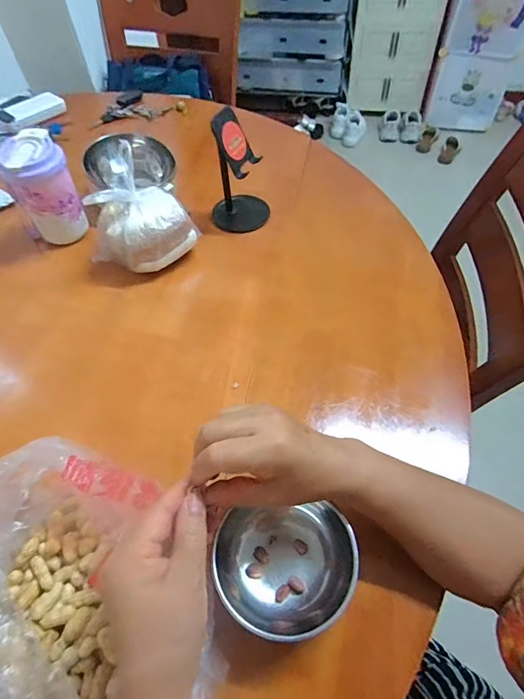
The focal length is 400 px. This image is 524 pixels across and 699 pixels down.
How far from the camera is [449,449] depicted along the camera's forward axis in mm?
427

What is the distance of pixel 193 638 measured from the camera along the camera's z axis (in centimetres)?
24.5

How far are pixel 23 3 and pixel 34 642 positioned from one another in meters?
1.443

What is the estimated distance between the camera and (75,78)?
1.163m

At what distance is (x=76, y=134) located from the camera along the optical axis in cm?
88.4

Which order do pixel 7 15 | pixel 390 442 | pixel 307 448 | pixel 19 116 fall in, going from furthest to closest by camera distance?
1. pixel 7 15
2. pixel 19 116
3. pixel 390 442
4. pixel 307 448

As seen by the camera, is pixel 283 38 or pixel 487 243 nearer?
pixel 487 243

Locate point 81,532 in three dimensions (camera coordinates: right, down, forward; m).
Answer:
(-0.171, 0.173, 0.375)

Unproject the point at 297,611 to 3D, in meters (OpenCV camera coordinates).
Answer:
(0.030, 0.221, 0.333)

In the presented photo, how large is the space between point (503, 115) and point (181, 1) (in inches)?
72.35

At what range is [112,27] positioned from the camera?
1177 millimetres

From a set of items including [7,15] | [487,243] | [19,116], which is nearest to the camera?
[487,243]

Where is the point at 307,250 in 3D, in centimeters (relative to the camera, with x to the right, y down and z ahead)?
(6.9, -15.1, 61.5)

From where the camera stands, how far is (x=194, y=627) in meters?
0.247

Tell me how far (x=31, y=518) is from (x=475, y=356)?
628mm

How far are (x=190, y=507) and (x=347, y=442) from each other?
0.435 feet

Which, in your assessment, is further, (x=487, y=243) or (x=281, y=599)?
(x=487, y=243)

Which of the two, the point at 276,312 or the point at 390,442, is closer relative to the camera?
the point at 390,442

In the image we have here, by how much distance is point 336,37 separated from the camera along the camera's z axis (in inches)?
83.74

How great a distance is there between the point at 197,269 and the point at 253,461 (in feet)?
1.308

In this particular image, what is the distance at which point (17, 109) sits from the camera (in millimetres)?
897

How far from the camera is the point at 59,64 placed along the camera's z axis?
1.150 meters

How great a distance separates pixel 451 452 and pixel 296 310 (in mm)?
258
